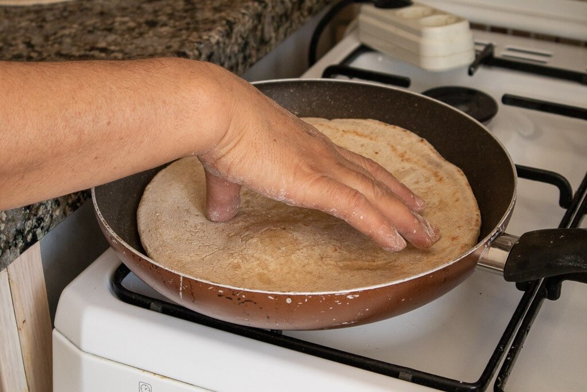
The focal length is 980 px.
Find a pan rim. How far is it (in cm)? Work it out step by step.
Pixel: (356, 289)
Endpoints: (126, 248), (517, 177)
Apparent size = √((517 − 126)² + (248 − 177)²) = 397 px
Physical size ≈ 25.4 cm
Depth = focal length × physical size / apparent size = 980 × 25.4 / 397 = 62.7 cm
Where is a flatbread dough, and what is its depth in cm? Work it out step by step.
Pixel: (303, 231)
Endpoints: (141, 240), (474, 202)
Apparent size = √((474 − 141)² + (240 − 202)²) = 335 px
Physical size ≈ 24.1 cm
Depth = focal length × physical size / apparent size = 980 × 24.1 / 335 = 70.5 cm
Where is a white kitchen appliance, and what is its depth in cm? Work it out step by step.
Pixel: (418, 35)
Endpoints: (357, 19), (474, 50)
Apparent size = √((474 − 357)² + (50 − 19)²) = 121 px
Physical size ≈ 11.6 cm
Depth = focal length × physical size / apparent size = 980 × 11.6 / 121 = 94.0 cm
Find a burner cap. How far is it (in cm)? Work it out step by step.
Pixel: (466, 101)
Endpoints: (426, 90), (496, 112)
Apparent size = √((496 − 426)² + (112 − 90)²) = 73 px
Physical size ≈ 6.8 cm
Depth = focal length × physical size / apparent size = 980 × 6.8 / 73 = 91.3 cm
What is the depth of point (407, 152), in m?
0.784
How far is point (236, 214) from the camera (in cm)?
72.4
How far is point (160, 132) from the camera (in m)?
0.588
